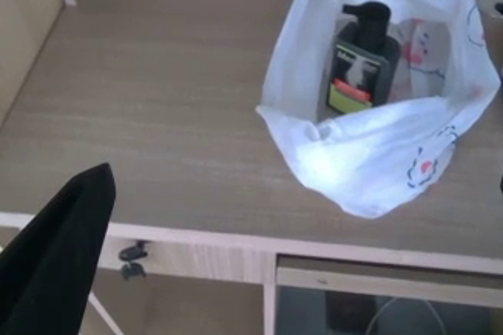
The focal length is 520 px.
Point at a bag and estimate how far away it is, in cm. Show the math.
Location: (383, 82)
Opposite edges: (283, 25), (467, 127)
Apparent size = sqrt((467 - 283)^2 + (127 - 25)^2) = 210 px
Real size: about 22.0 cm
Distance = focal length * real size / apparent size = 520 * 22.0 / 210 = 54.5 cm
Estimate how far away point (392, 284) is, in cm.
58.9
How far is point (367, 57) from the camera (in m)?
0.501
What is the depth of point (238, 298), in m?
1.085
